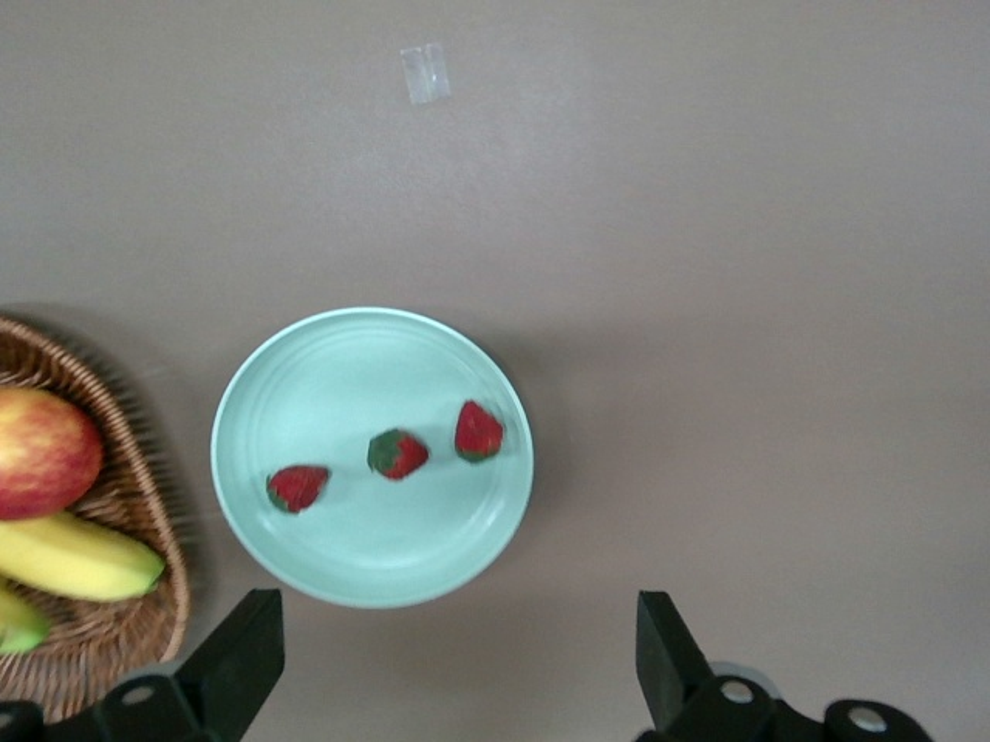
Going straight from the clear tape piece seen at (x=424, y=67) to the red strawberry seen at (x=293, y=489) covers 10.4 in.
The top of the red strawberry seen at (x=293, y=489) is 1.3 in above the table.
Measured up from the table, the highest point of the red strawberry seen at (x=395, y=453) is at 1.4 in.
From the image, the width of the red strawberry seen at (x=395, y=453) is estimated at 1.3 in.
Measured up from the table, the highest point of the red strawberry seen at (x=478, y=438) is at 1.6 in.
